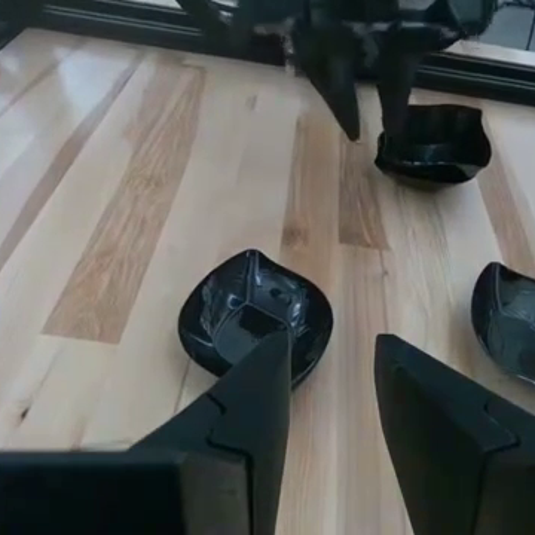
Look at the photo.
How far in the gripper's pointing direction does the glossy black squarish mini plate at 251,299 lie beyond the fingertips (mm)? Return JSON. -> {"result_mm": 178}
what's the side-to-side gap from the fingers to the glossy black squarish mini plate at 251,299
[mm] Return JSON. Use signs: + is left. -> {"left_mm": 32}
